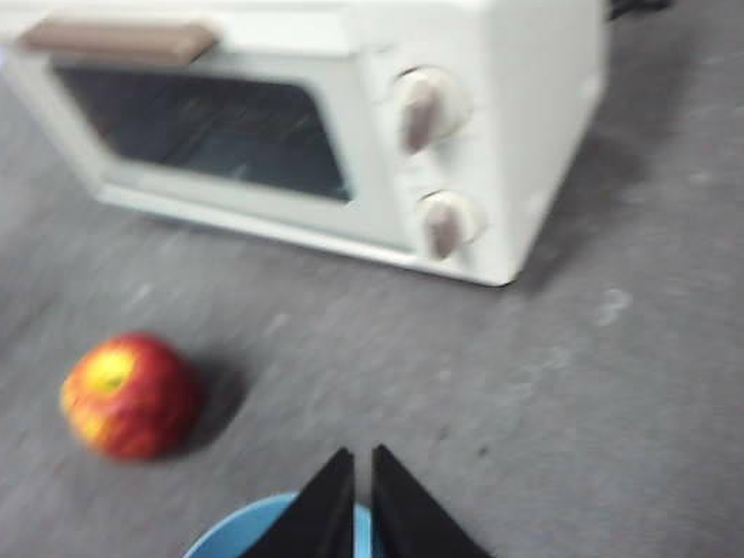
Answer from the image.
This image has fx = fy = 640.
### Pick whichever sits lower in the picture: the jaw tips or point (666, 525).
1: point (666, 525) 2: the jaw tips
1

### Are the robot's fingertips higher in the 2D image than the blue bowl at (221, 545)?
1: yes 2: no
1

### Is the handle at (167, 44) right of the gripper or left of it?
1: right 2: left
2

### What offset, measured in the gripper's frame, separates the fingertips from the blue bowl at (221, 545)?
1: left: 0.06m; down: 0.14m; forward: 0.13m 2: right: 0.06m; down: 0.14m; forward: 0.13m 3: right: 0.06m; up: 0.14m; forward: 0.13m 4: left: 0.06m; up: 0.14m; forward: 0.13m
1

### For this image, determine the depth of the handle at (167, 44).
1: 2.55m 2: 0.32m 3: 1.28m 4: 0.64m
2

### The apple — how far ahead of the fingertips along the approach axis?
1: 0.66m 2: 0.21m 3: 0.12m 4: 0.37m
2

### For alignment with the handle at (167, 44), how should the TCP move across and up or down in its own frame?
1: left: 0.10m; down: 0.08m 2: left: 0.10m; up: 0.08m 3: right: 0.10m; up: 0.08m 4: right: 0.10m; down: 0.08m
2

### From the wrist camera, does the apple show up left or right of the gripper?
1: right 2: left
2

